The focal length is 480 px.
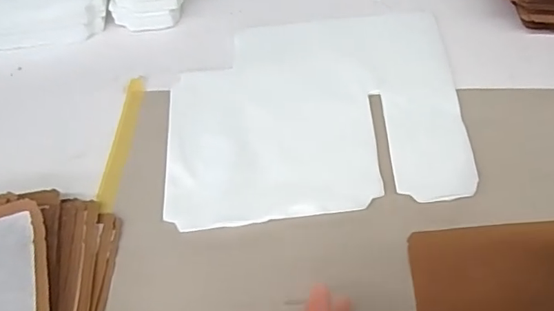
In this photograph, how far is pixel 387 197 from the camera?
346mm

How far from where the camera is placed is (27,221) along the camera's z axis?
352 millimetres

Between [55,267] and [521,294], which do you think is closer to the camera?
[521,294]

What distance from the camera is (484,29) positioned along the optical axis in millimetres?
407

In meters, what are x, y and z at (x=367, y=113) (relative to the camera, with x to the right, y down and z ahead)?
(0.074, -0.034, 0.381)

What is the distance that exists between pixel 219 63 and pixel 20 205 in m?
0.184

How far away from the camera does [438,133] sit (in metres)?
0.362

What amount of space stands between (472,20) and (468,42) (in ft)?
0.088

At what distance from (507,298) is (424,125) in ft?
0.461

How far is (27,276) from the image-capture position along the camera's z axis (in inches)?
13.27

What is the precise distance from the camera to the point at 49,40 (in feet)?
1.514

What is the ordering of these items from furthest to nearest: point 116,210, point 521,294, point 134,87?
1. point 134,87
2. point 116,210
3. point 521,294

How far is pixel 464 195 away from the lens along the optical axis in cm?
33.4

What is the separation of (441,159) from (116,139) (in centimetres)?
26.0

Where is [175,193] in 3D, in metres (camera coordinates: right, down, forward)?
(-0.075, 0.028, 0.373)

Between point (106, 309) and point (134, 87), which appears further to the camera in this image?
point (134, 87)

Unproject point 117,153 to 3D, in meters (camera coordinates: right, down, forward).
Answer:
(-0.126, -0.002, 0.399)

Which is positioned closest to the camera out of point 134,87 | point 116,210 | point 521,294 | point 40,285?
point 521,294

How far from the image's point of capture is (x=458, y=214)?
329 millimetres

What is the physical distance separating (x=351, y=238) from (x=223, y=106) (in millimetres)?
152

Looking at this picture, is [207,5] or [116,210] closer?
[116,210]

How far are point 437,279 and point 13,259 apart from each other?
11.05 inches

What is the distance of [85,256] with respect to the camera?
0.361m
